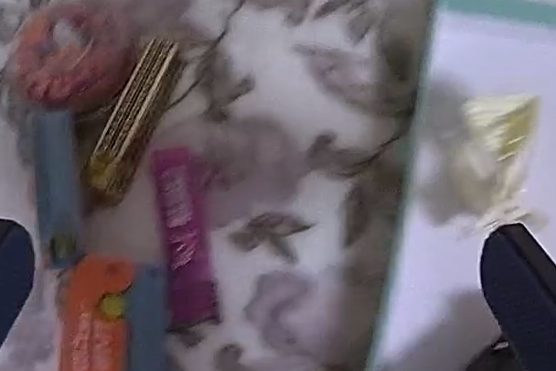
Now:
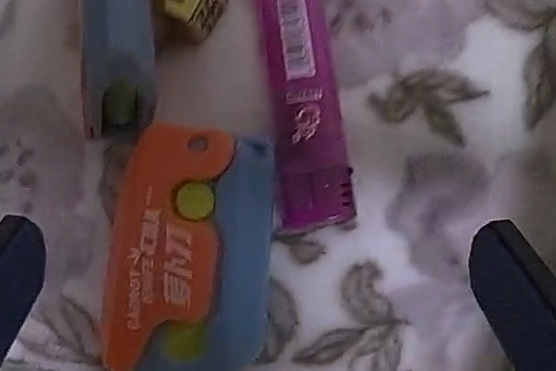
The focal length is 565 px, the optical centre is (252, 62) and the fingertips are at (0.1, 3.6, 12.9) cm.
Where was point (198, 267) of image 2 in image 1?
[116, 346]
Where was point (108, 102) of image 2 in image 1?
[54, 244]
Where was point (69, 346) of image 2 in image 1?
out of view
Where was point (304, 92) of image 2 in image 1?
[183, 234]
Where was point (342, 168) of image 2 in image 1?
[210, 283]
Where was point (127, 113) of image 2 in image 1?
[67, 252]
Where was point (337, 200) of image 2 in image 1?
[208, 304]
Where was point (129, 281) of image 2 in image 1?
[73, 358]
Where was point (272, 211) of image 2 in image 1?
[164, 312]
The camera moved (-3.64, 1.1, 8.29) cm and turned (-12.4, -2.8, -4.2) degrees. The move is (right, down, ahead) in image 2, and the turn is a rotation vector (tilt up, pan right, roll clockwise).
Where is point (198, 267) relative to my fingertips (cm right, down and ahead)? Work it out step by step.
Match in image 1: (116, 346)
Lens distortion: too large to triangulate
Depth ≈ 13.7 cm
Right of the camera ≈ -1.4 cm
Down from the camera ≈ 5.2 cm
Offset = (right, down, depth) - fingertips = (-1.4, 5.2, 13.7) - (0.1, 3.6, 12.9) = (-1.5, 1.6, 0.8) cm
Between the fingers? maybe
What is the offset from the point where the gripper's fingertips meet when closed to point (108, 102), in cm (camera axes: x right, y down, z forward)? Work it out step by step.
Match in image 1: (54, 244)
Lens distortion: too large to triangulate
Depth ≈ 15.1 cm
Right of the camera = (x - centre x) · depth / focal length = (108 - 252) · 15.1 / 565 = -3.8 cm
Down from the camera = (y - centre y) · depth / focal length = (102 - 62) · 15.1 / 565 = 1.1 cm
Offset = (right, down, depth) - fingertips = (-3.8, 1.1, 15.1) - (0.1, 3.6, 12.9) = (-3.9, -2.5, 2.2) cm
Between the fingers? no
